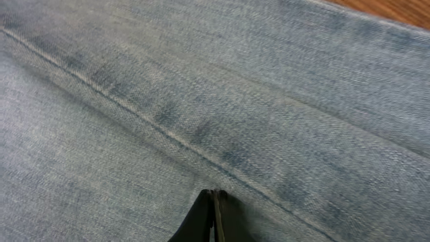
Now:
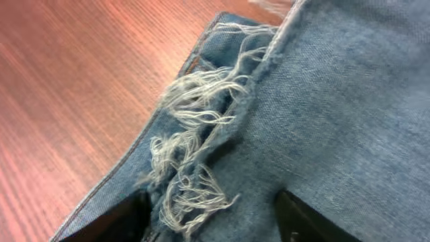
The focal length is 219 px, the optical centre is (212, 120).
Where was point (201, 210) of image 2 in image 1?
out of view
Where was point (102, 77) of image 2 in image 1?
out of view
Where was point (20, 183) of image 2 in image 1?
out of view
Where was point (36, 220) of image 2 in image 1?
out of view
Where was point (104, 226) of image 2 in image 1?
on the gripper
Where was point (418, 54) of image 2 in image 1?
out of view
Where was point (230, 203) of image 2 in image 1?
out of view
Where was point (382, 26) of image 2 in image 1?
out of view
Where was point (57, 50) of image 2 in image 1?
out of view
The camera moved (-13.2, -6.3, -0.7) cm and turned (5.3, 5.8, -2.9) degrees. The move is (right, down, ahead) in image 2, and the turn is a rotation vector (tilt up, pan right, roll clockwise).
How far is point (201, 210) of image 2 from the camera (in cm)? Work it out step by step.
Same point in image 1: out of view, so can't triangulate
Depth ≈ 9.1 cm
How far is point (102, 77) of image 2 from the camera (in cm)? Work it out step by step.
Same point in image 1: out of view, so can't triangulate
Depth ≈ 16.3 cm
